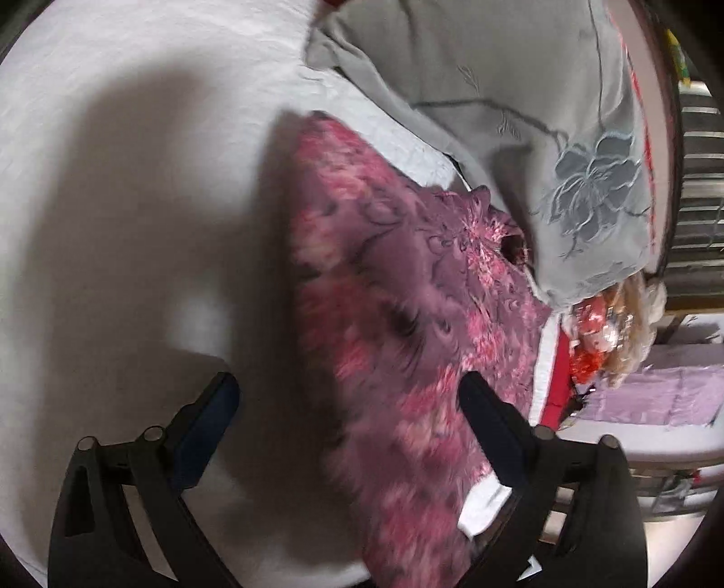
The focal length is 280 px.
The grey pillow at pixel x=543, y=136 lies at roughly 15.3 centimetres from the camera.
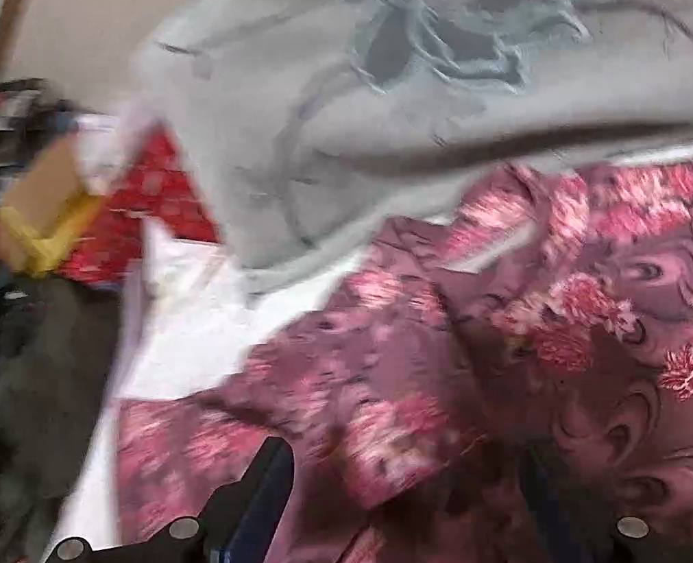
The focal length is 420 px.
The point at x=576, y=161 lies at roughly 20.2 centimetres from the camera.
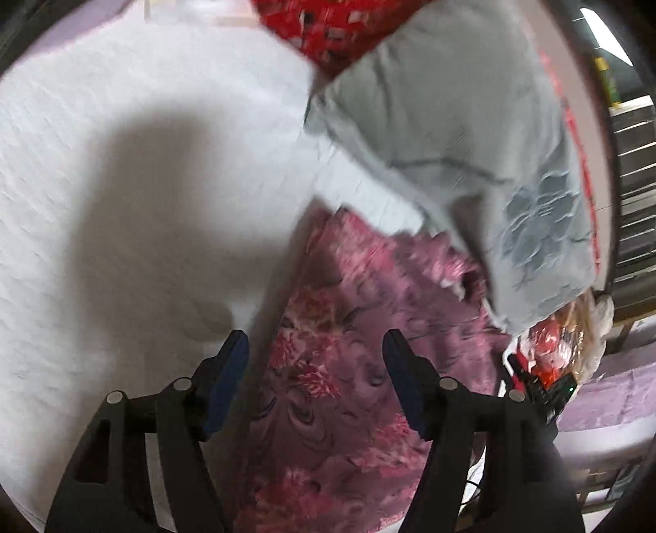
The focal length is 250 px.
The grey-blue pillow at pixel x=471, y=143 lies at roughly 17.9 centimetres from the camera.
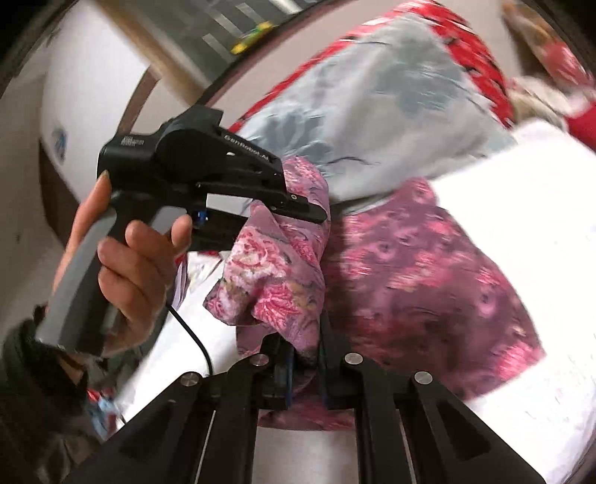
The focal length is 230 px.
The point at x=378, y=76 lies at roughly 24.8 centimetres from the camera.
